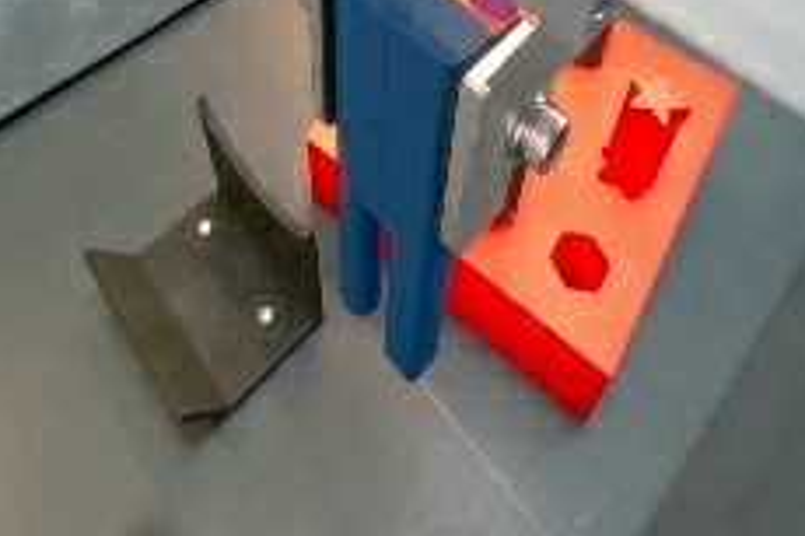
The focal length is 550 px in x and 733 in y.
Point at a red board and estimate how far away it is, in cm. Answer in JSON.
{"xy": [561, 289], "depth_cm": 32.9}
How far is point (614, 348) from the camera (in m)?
0.311
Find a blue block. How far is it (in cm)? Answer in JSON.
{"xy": [404, 47], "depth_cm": 11.7}
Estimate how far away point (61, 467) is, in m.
0.334
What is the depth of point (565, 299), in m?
0.326
